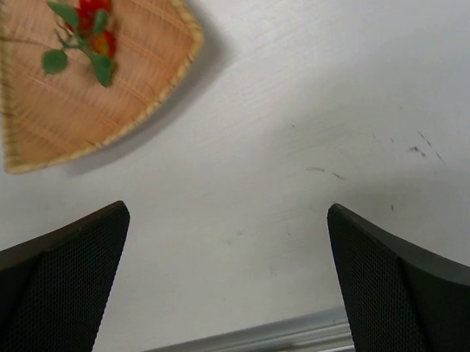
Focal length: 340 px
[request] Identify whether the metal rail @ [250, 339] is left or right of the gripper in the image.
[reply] right
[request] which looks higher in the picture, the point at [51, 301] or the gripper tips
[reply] the gripper tips
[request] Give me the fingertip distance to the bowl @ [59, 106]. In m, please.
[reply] 0.273
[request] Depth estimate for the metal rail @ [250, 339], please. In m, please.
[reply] 0.374
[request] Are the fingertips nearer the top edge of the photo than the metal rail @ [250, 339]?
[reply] yes
